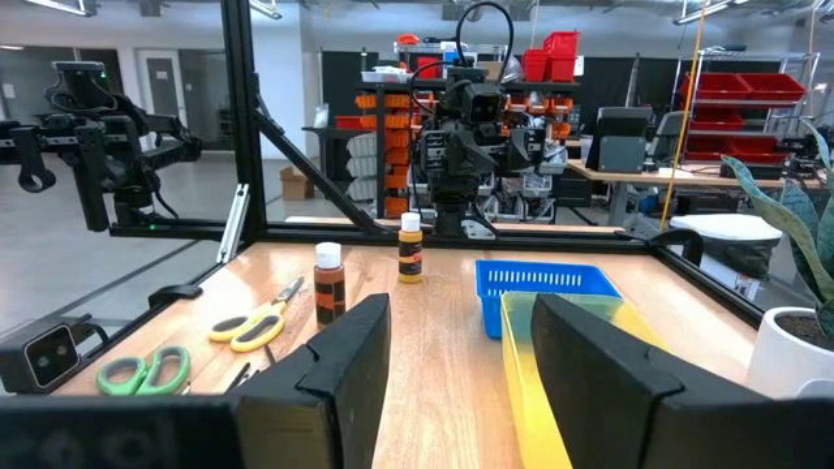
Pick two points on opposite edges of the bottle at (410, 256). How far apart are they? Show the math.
Actual span ≈ 10.2 cm
Endpoints: (410, 213), (410, 283)
Span in pixels = 283 − 213 = 70 px
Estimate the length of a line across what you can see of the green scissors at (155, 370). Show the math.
Actual span ≈ 8.1 cm
Endpoints: (97, 374), (190, 369)
Span in pixels = √((190 − 97)² + (374 − 369)²) = 93 px
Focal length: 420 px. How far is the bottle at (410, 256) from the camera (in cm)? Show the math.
Distance from the camera = focal length × actual span / span in pixels = 420 × 10.2 / 70 = 61.2 cm
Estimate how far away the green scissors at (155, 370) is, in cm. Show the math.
Distance from the camera = focal length × actual span / span in pixels = 420 × 8.1 / 93 = 36.6 cm
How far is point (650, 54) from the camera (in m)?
4.342
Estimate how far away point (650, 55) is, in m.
4.344
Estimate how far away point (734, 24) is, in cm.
411.2
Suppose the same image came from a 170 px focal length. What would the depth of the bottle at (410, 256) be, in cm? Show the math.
Distance from the camera = focal length × actual span / span in pixels = 170 × 10.2 / 70 = 24.8 cm
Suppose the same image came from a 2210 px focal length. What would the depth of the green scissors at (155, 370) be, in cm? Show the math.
Distance from the camera = focal length × actual span / span in pixels = 2210 × 8.1 / 93 = 192.5 cm
